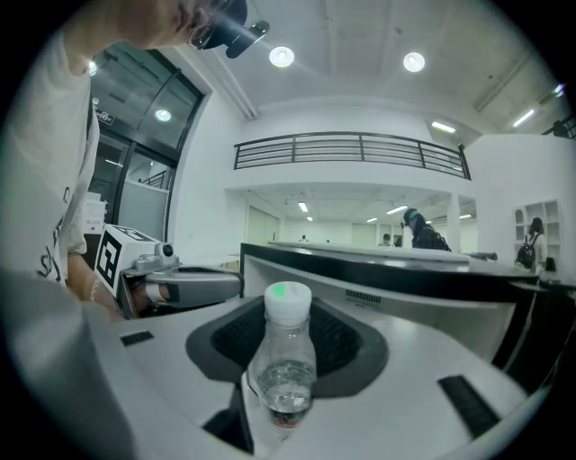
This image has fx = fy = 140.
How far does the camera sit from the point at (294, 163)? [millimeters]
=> Around 2730 millimeters.
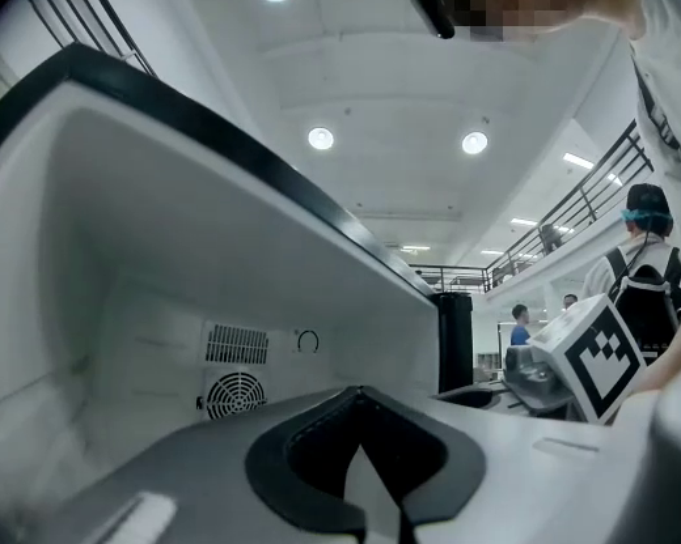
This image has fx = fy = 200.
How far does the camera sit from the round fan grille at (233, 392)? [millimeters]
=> Around 219 millimeters.
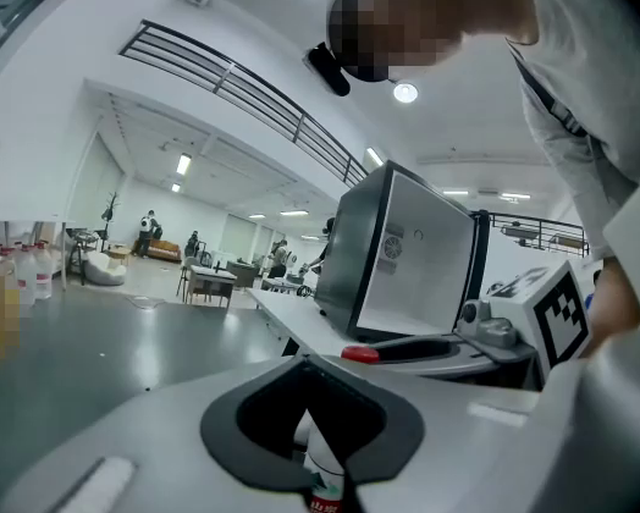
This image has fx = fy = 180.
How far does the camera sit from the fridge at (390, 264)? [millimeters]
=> Around 707 millimeters.
